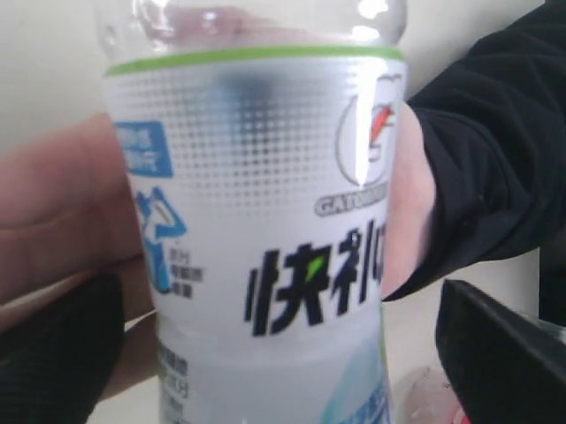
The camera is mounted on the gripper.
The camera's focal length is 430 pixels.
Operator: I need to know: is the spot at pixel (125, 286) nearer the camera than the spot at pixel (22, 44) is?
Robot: yep
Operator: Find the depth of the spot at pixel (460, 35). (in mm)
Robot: 361
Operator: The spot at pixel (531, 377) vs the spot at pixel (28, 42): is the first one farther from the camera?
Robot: nope
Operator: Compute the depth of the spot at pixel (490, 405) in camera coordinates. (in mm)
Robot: 95
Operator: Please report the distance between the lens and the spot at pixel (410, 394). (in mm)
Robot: 359
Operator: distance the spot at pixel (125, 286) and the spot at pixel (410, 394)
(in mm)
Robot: 313
